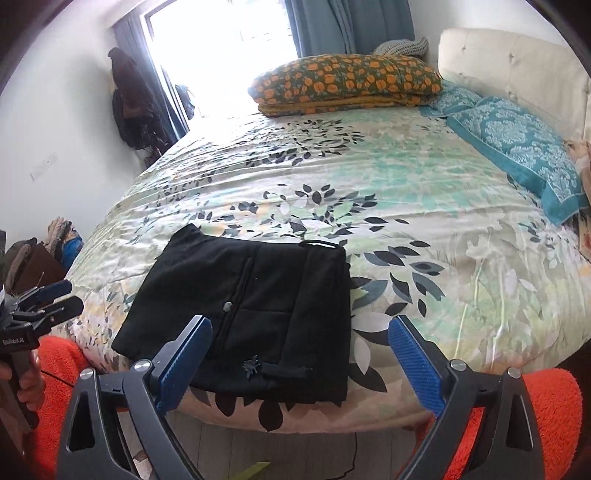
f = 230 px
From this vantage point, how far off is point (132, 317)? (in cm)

Roughly 26 centimeters from the viewpoint.

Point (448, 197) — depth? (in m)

Approximately 0.37 meters.

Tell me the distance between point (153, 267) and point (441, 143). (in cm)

Just about 81 centimeters.

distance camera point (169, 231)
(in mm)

Point (169, 231) sits about 459 millimeters away.

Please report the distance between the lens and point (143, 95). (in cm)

It's about 154 centimeters away.

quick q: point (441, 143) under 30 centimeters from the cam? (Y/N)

N

